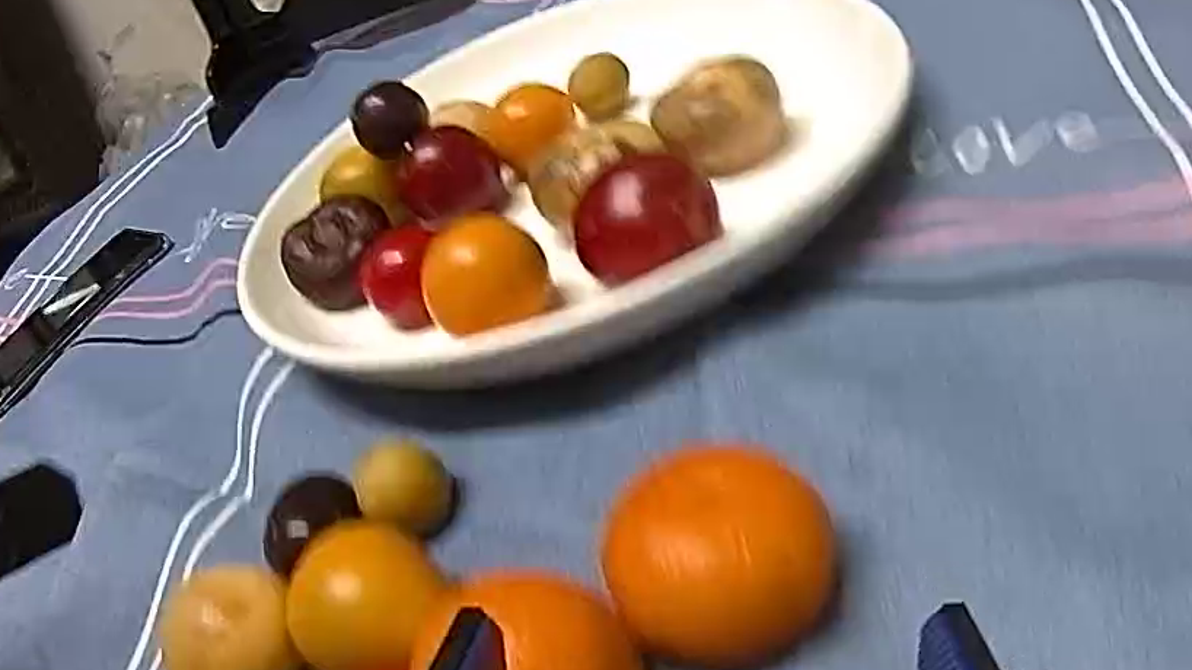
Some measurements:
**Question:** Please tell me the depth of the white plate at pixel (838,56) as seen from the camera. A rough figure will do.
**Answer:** Close to 12 in.

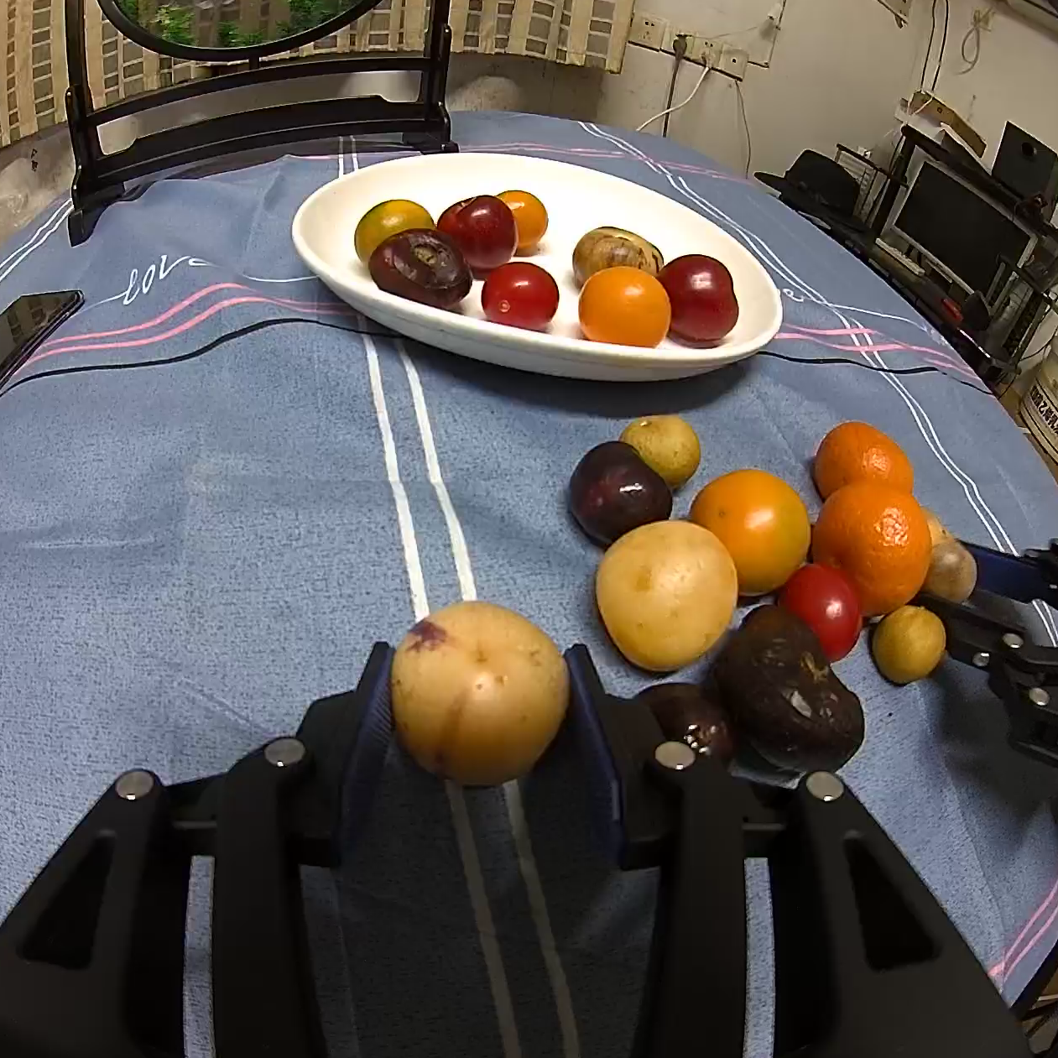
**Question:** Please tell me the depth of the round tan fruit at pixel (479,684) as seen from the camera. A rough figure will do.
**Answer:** Close to 4 in.

